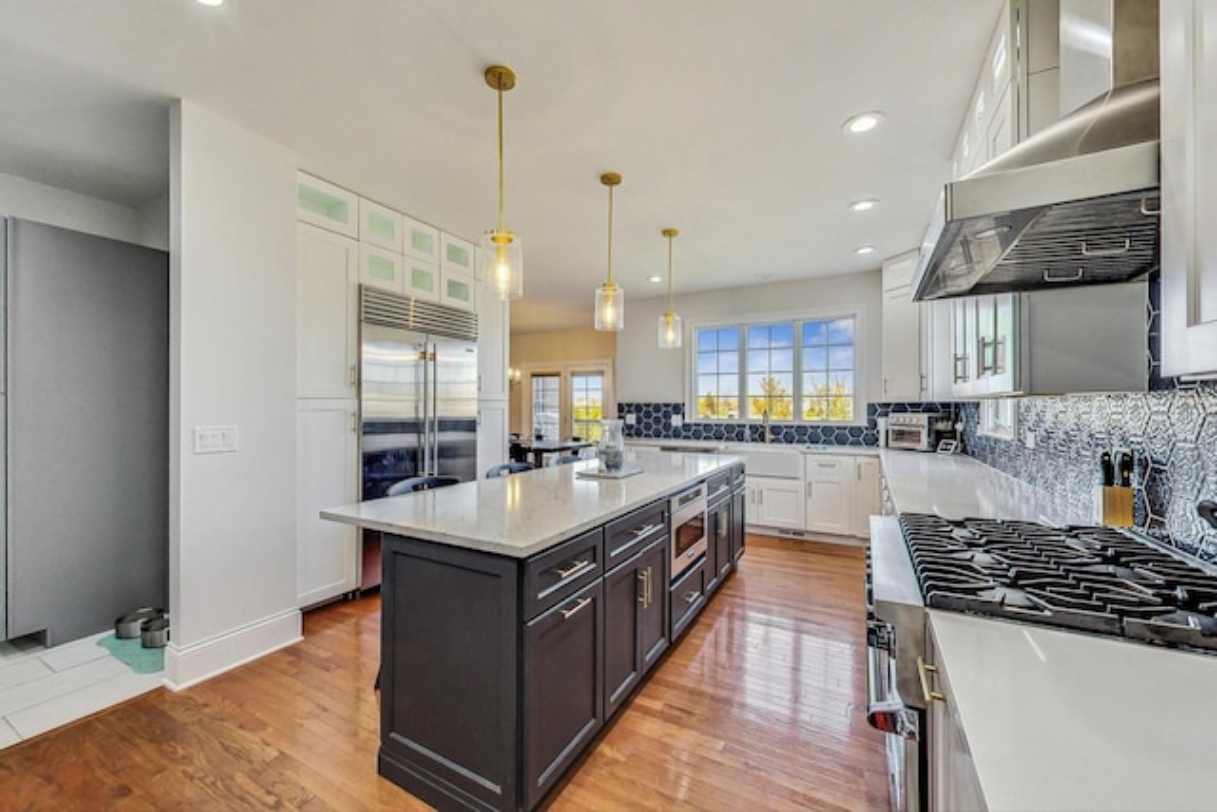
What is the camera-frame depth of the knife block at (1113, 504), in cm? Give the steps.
Opposite edges: (1116, 485), (1116, 527)
Actual size parallel to the image plane ~ 12.9 cm
Size in the image = 527 - 485 = 42 px
Focal length ~ 500 px
Distance = focal length * actual size / size in the image = 500 * 12.9 / 42 = 153.6 cm
